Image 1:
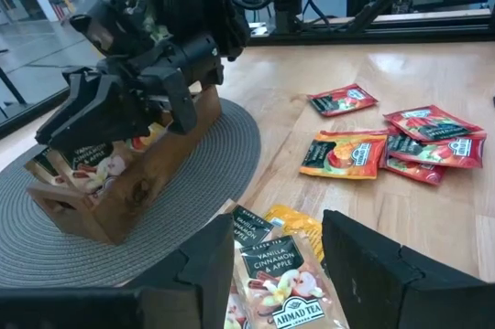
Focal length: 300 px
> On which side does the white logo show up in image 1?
right
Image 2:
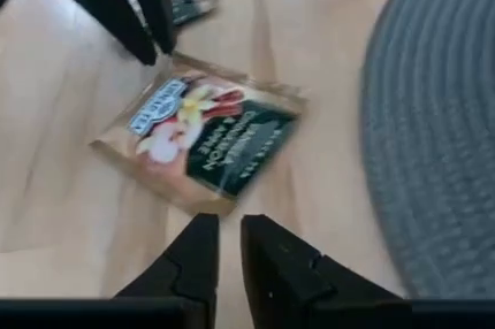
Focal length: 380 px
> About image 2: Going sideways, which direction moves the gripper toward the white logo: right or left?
left
